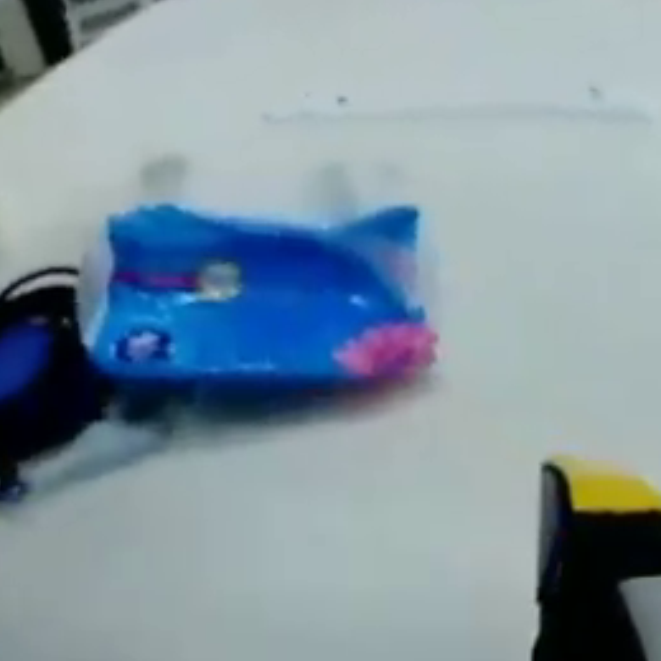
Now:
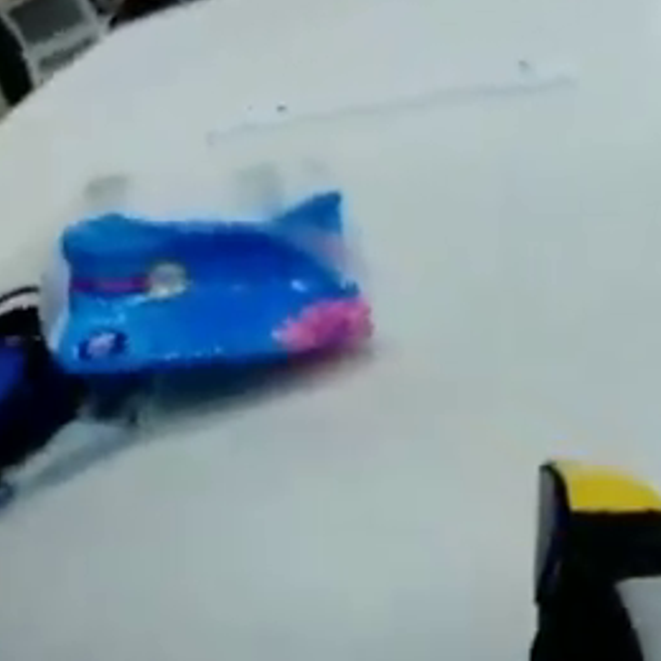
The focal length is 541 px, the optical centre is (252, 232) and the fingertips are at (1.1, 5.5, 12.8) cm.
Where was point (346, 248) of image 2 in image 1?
[417, 268]
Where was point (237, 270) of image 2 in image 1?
[293, 277]
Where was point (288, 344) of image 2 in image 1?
[348, 368]
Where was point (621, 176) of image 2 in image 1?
out of view
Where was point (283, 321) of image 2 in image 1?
[344, 342]
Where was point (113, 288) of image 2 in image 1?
[160, 284]
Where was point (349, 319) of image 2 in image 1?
[414, 347]
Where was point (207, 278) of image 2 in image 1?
[261, 282]
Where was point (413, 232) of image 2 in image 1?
[479, 256]
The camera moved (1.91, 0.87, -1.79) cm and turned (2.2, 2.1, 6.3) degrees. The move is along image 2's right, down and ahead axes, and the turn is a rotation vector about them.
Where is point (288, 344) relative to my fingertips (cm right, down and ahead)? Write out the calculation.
Same point in image 1: (348, 368)
Lens distortion: small
Corrected for the turn = (348, 368) rotated by (-2.2, -2.1, -6.3) degrees = (344, 379)
Shift in x = 344 - 288 = 56 px
Pixels from centre = 344 - 252 = 92 px
Depth = (focal length × move right - pixels from centre × move ahead) / shift = (541 × 1.91 - 92 × (-1.79)) / 56 = (1033.31 - (-164.68)) / 56 = 1197.99 / 56 = 21.4 cm
Right of the camera = (x - centre x) × depth / focal length = (288 - 252) × 21.4 / 541 = 1.4 cm
Down from the camera = (y - centre y) × depth / focal length = (344 - 232) × 21.4 / 541 = 4.4 cm
Offset = (right, down, depth) - fingertips = (1.4, 4.4, 21.4) - (1.1, 5.5, 12.8) = (0.3, -1.1, 8.6) cm
Would closing now pinch that exact spot? no
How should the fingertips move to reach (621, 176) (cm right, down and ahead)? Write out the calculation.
Same point in image 1: out of view, so can't triangulate
Depth by eye ≈ 24.2 cm
Right of the camera ≈ 20.0 cm
Down from the camera ≈ -3.0 cm
Offset = (right, down, depth) - fingertips = (20.0, -3.0, 24.2) - (1.1, 5.5, 12.8) = (18.9, -8.5, 11.4) cm
Would closing now pinch that exact spot? no
